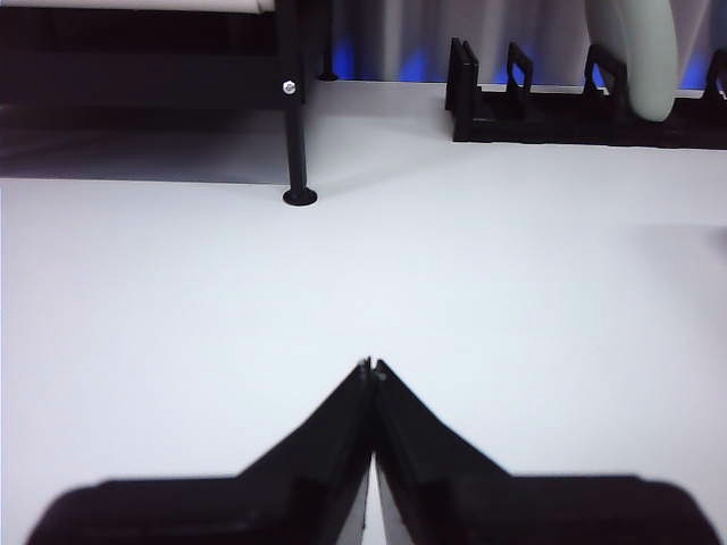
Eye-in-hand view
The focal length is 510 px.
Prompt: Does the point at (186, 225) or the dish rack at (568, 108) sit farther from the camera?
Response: The dish rack at (568, 108) is farther.

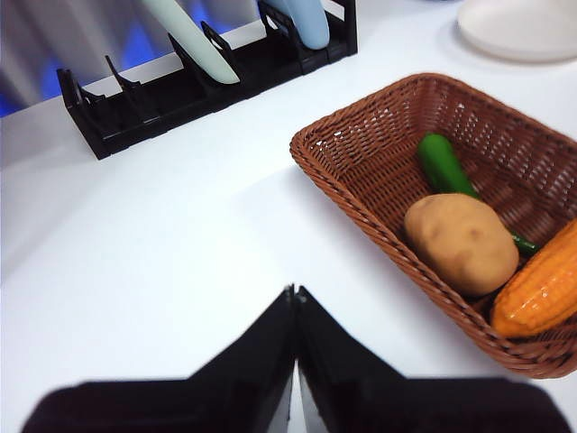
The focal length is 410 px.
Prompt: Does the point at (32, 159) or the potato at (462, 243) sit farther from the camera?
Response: The point at (32, 159) is farther.

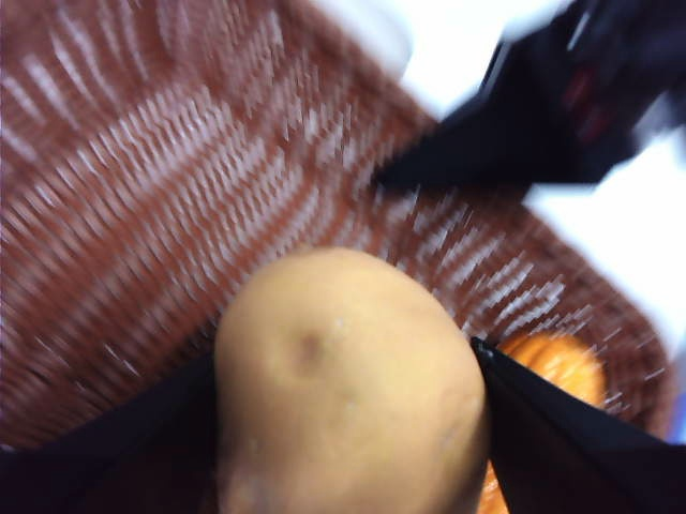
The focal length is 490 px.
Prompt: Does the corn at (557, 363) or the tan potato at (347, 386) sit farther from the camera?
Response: The corn is farther.

